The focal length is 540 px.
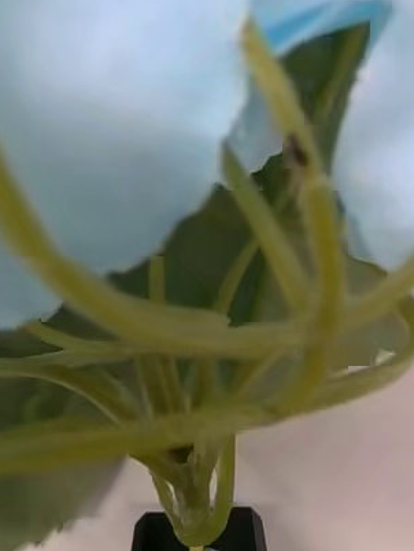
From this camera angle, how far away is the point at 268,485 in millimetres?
101

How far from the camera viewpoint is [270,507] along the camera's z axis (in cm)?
10.2

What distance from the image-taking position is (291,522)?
0.101m

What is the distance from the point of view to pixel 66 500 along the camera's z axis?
0.330ft

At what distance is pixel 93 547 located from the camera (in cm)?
11.1

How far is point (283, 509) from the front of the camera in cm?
10.1

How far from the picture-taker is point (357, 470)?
98 millimetres

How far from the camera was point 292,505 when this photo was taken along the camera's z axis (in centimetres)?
10.1
